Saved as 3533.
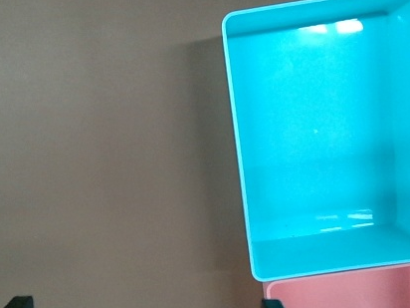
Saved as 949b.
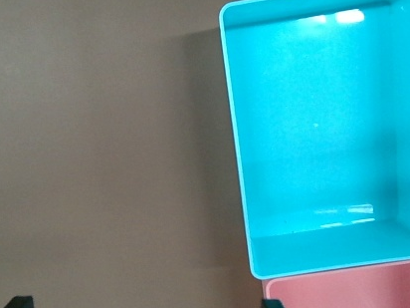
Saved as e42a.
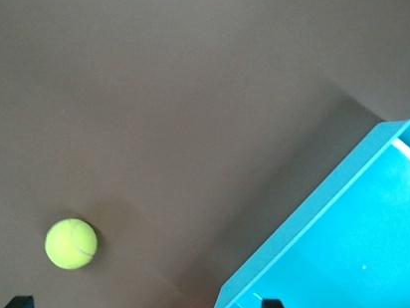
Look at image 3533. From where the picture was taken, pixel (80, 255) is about 56.1 cm away.
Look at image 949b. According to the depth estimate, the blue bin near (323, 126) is 53.7 cm from the camera.
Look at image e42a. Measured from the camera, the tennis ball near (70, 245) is 47.8 cm away.
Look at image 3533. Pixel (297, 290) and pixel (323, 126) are 24.7 cm apart.
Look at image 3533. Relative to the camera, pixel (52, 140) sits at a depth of 53.1 cm.
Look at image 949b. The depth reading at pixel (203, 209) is 54.8 cm.
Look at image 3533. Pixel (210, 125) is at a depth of 53.8 cm.
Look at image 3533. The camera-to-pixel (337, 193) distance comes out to 56.5 cm.
